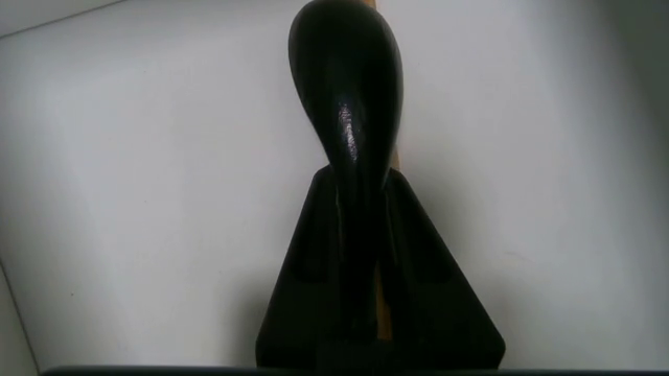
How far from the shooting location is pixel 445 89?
5.36 inches

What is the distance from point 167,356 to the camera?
4.80 inches

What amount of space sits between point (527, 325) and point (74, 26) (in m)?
0.207

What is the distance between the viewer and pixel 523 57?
5.43 inches

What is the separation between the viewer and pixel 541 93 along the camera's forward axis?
13.8 centimetres

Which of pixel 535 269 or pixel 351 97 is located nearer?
pixel 351 97

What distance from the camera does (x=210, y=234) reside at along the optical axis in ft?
0.411

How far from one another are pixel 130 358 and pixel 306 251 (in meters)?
0.088

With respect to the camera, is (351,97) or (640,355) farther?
(640,355)

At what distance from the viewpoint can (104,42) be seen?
0.127 m

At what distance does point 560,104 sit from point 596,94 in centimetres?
1.6

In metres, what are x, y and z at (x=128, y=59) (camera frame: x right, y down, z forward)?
(-0.077, -0.048, 0.128)

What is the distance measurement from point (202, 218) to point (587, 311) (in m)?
0.153

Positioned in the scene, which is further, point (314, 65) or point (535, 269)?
point (535, 269)

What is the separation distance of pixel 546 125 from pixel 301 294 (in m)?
0.122

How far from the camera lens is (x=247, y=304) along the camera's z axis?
12.4 centimetres

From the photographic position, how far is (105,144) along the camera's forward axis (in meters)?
0.125

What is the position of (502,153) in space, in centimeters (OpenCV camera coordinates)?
(6.8, -1.3, 13.6)

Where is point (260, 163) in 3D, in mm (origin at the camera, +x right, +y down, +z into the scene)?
(-27, -9, 128)

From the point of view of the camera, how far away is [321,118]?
0.106 m

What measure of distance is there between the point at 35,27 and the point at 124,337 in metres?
0.119
